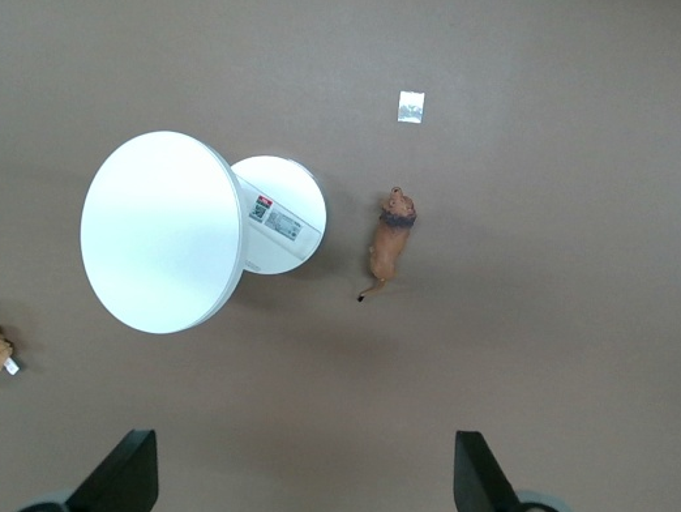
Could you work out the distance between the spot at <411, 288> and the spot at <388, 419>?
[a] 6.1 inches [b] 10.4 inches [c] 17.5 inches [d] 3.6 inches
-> [a]
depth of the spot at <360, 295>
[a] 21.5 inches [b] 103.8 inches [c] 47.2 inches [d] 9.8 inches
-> [a]
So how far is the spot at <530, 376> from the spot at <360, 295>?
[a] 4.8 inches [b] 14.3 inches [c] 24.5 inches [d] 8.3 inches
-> [d]
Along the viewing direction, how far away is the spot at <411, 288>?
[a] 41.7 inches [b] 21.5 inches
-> [b]
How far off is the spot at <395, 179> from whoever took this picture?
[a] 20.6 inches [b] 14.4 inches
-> [a]
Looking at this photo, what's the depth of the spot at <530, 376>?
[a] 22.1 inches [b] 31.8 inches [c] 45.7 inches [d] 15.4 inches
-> [a]
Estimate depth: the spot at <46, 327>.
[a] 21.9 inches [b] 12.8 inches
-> [a]
